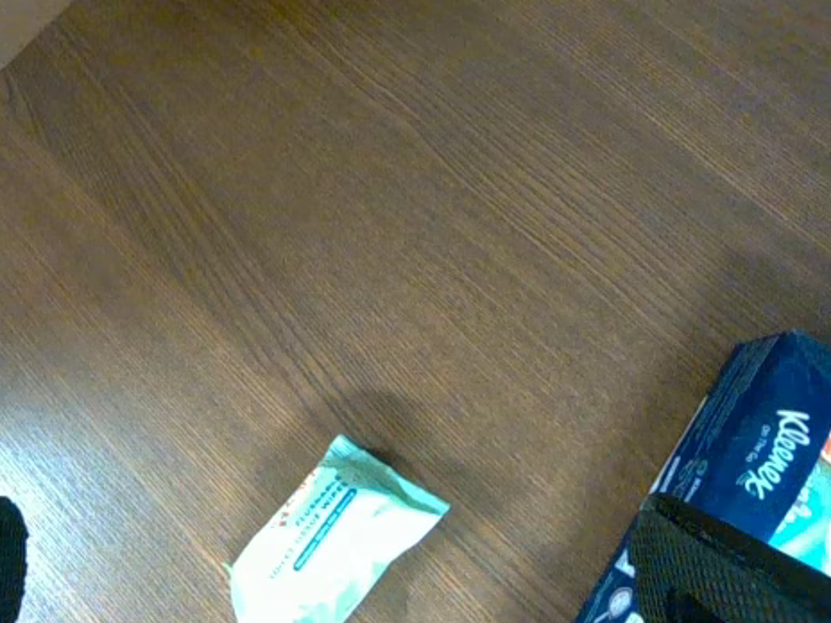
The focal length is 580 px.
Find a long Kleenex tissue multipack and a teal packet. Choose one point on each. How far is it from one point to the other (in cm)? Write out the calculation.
Long Kleenex tissue multipack: pixel (792, 462), depth ≈ 25.8 cm
Teal packet: pixel (355, 516), depth ≈ 28.8 cm
Offset across the image ≈ 19.8 cm
Depth offset = 28.8 - 25.8 = 3.0 cm
Straight-line distance = √(offset across the image² + depth offset²) = √(19.8² + 3.0²) = 20.0 cm
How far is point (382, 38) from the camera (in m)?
0.395
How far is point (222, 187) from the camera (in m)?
0.385
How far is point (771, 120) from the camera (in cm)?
35.2
